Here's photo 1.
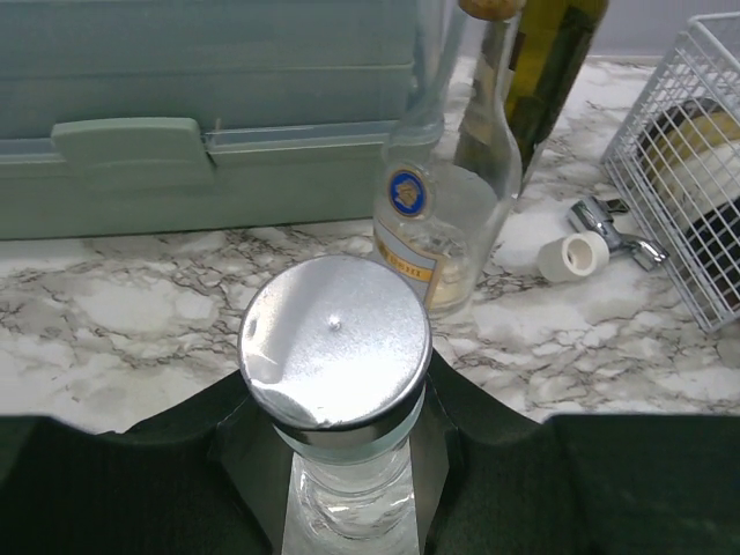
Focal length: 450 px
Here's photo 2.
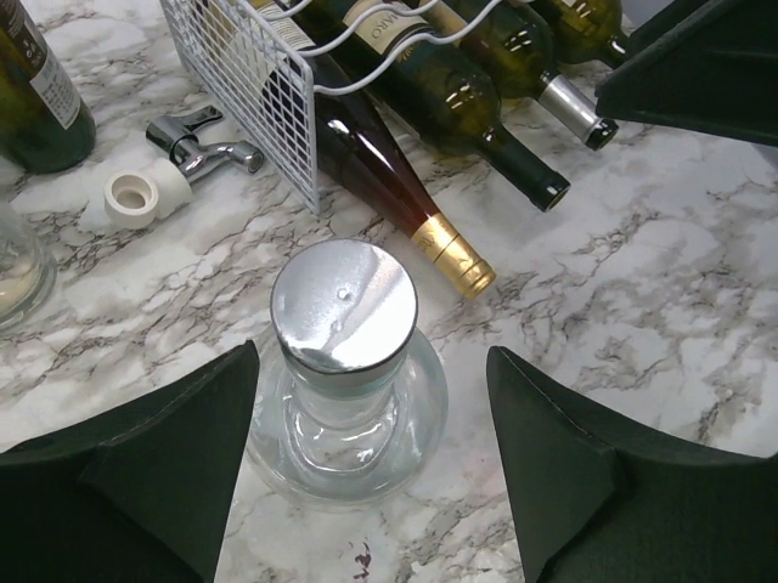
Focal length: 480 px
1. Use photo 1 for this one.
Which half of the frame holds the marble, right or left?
left
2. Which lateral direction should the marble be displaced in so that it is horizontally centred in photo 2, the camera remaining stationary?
left
